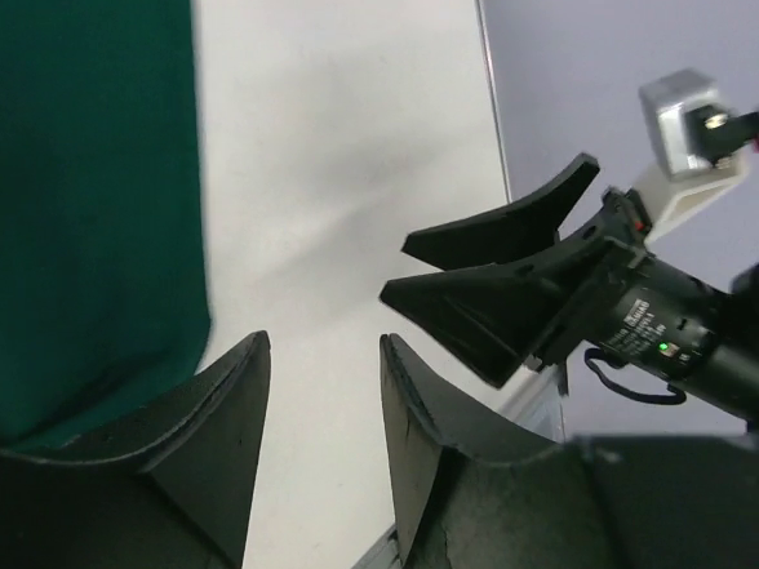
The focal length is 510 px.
the green cloth @ (71, 319) left or right of hand:
left
forward gap from fingertips along the tool axis to the green cloth @ (71, 319):
9.5 centimeters
